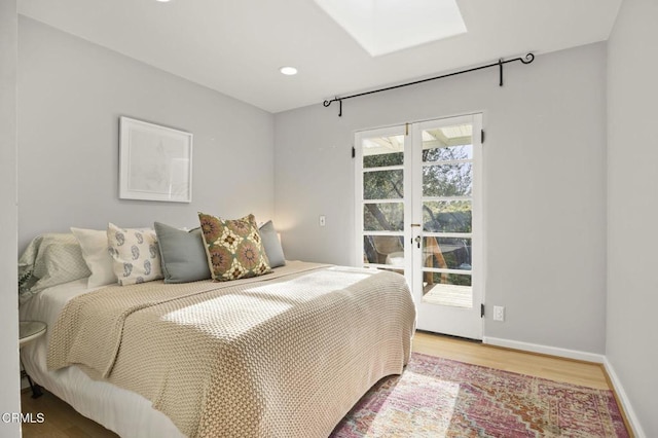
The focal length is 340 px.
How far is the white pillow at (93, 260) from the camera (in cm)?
214.1
